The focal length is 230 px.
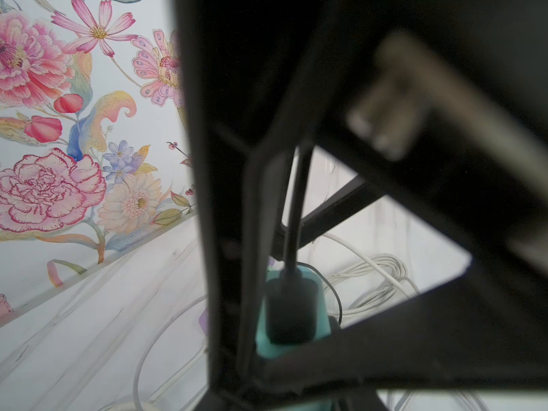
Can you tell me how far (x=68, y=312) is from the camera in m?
0.424

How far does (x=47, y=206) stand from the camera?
0.439 m

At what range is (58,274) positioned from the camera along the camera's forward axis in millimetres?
490

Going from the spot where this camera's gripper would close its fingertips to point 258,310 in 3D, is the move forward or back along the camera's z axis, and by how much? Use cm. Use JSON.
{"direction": "back", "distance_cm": 4.3}

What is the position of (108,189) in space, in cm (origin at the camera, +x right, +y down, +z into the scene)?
(-32.8, -3.1, 48.7)

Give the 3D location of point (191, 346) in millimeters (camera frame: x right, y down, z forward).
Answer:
(-117, 191, 347)

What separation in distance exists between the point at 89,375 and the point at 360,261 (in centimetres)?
43.4

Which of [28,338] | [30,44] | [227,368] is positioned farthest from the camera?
[28,338]

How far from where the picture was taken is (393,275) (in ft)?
1.228

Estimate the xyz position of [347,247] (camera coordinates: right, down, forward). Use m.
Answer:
(0.144, 0.077, 0.442)

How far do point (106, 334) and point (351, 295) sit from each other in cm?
38.7

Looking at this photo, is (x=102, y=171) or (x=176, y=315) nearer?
(x=176, y=315)

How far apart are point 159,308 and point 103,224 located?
225 mm

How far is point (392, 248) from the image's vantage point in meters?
0.424

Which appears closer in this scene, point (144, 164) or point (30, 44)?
point (30, 44)

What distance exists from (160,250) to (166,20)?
1.377ft

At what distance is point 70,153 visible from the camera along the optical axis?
0.431m

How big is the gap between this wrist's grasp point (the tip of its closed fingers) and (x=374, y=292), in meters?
0.315

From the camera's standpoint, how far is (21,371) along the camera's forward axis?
1.179 ft

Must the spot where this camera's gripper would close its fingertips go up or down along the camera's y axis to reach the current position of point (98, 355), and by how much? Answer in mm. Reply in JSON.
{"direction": "down", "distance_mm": 155}

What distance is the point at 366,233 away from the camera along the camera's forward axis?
461 mm

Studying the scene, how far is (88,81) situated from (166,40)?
0.153 metres

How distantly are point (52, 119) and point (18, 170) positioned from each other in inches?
3.63

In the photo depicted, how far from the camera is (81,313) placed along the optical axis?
41.8cm

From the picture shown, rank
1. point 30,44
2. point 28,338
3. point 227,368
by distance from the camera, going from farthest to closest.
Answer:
point 28,338, point 30,44, point 227,368

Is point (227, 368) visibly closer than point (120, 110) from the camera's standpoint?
Yes

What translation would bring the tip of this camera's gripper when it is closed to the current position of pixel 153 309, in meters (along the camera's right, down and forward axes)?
(-0.205, 0.113, 0.307)
